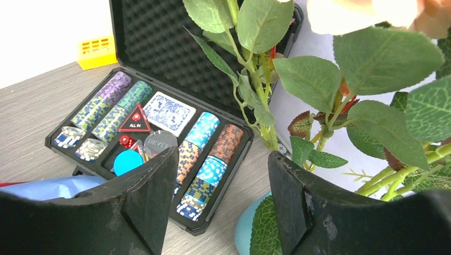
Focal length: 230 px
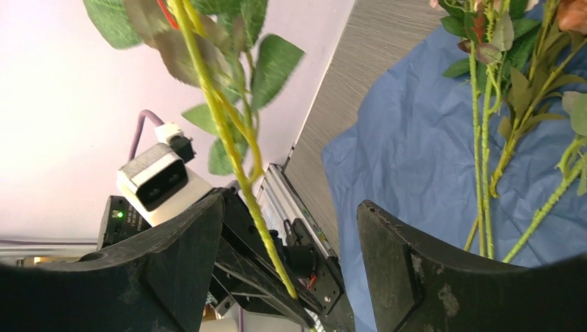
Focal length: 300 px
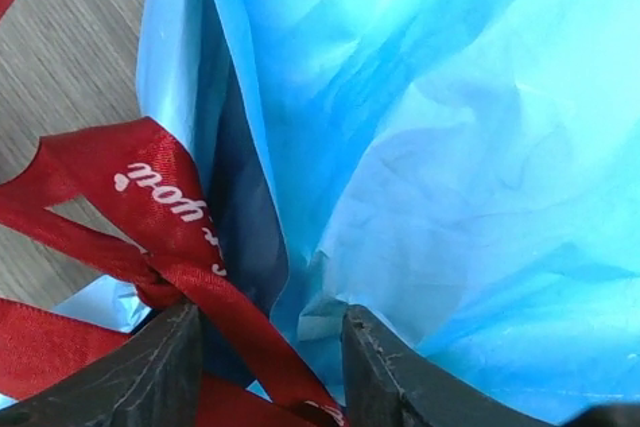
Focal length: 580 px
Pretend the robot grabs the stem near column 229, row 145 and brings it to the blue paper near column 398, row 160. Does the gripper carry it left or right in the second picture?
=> right
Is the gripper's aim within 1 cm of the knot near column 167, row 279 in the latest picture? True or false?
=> false
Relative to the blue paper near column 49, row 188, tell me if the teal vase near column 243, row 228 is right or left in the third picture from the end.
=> right
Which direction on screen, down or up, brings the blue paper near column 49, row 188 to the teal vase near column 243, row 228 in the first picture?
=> down
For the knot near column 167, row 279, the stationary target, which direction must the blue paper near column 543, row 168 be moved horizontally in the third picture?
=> left
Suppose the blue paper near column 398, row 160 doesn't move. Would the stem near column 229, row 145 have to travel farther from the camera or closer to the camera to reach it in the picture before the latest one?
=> farther
